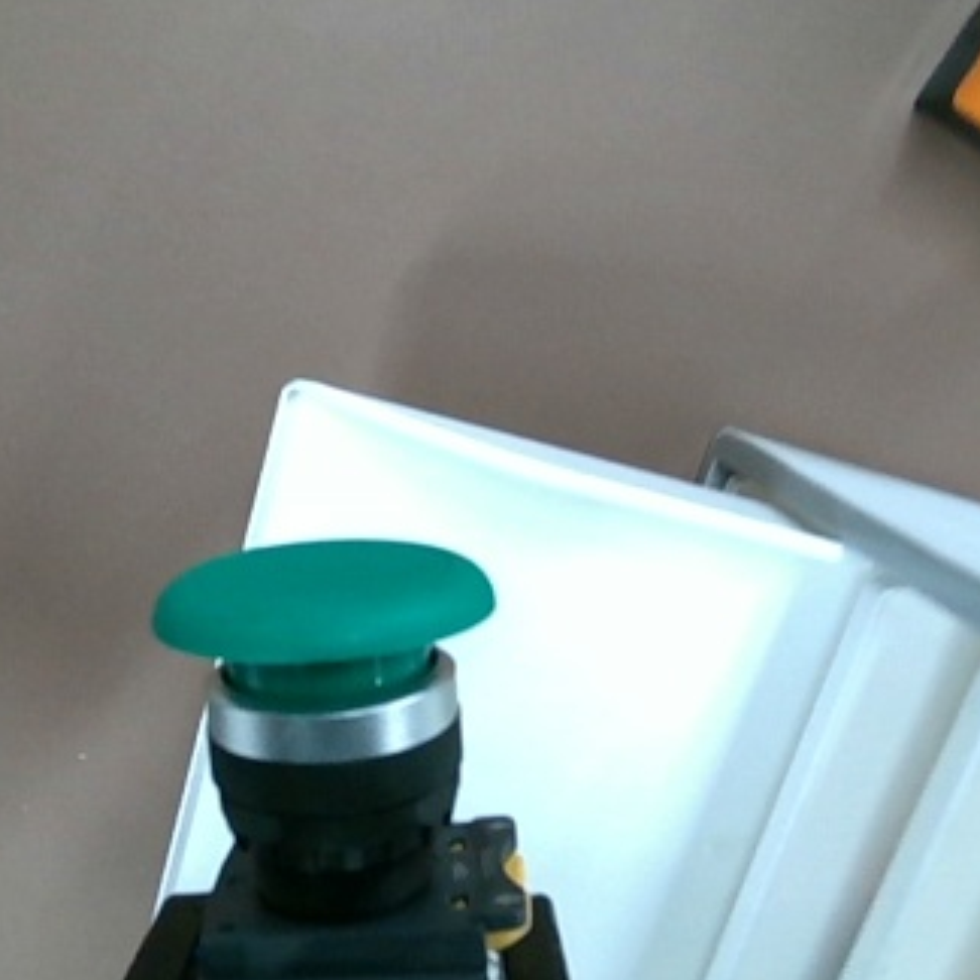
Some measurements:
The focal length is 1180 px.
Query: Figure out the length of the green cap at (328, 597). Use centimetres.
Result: ~4 centimeters.
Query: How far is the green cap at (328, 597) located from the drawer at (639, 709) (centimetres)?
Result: ~30 centimeters.
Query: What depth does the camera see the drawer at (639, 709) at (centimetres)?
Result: ~41 centimeters.
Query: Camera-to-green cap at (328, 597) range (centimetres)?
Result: ~13 centimeters.
